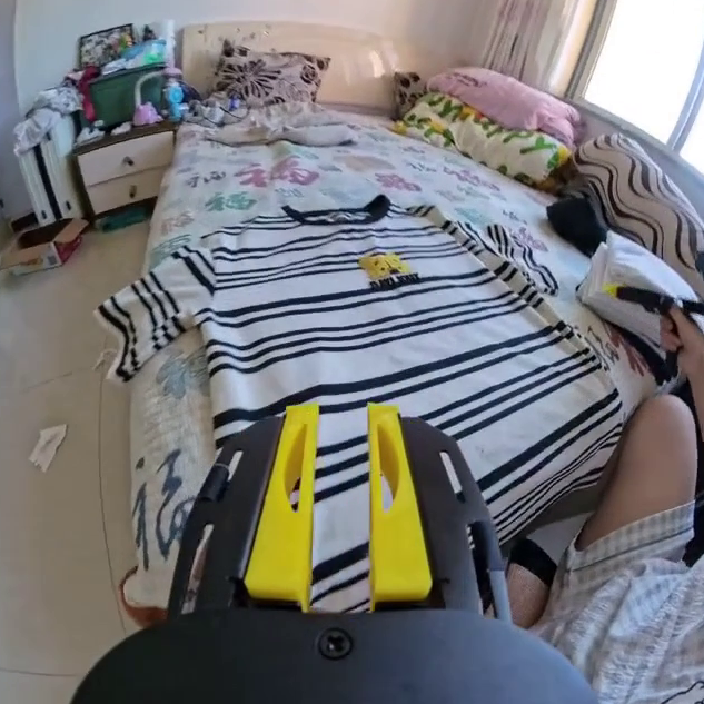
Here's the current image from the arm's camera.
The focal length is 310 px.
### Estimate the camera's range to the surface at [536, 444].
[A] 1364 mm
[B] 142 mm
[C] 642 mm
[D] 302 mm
D

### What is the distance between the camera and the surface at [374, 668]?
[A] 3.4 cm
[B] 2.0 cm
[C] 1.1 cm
A

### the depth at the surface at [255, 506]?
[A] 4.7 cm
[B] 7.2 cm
B

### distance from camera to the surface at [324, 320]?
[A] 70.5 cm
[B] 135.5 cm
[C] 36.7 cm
C

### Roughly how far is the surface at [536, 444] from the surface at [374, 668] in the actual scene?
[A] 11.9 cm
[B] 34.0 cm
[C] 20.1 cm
B

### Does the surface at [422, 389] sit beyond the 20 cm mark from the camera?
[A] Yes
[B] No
A

